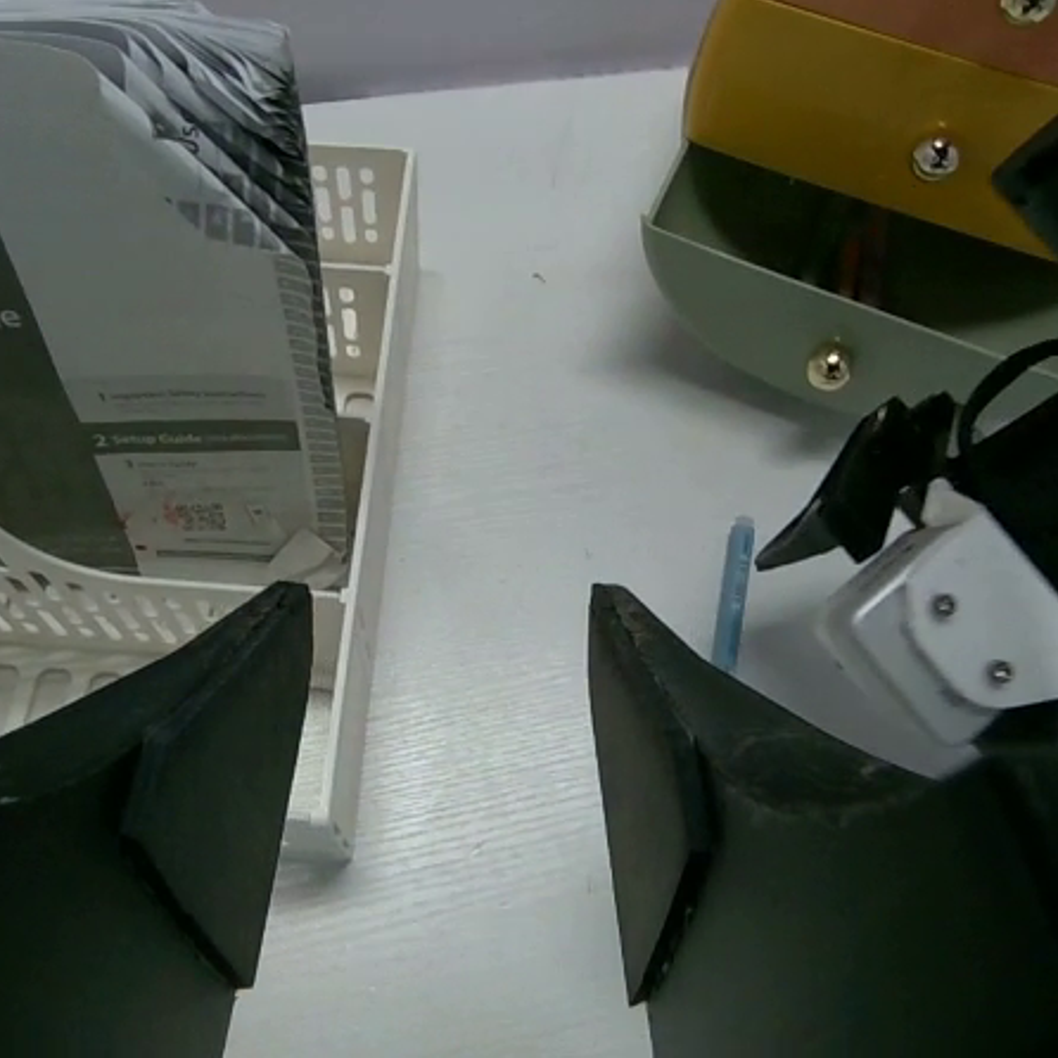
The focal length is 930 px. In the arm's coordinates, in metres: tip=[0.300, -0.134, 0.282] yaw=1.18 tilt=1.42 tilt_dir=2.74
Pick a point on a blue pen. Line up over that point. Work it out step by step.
Blue pen: pixel (743, 534)
Where the gripper would land: (418, 875)
Gap right in the picture ~ 0.154 m
Gap up in the picture ~ 0.160 m
Picture right, in the arm's axes = (cos(yaw), sin(yaw)) = (cos(1.18), sin(1.18)) = (0.381, 0.925)
Picture up, in the arm's axes = (-sin(yaw), cos(yaw)) = (-0.925, 0.381)
Move = gap right * picture right + gap up * picture up = 0.154 * (0.381, 0.925) + 0.160 * (-0.925, 0.381) = (-0.089, 0.203) m
New position = tip + move = (0.300, -0.134) + (-0.089, 0.203) = (0.211, 0.069) m
Distance to move = sqrt((-0.089)**2 + 0.203**2) = 0.222 m
Already lined up (within 0.02 m)? 0.222 >= 0.02, so no
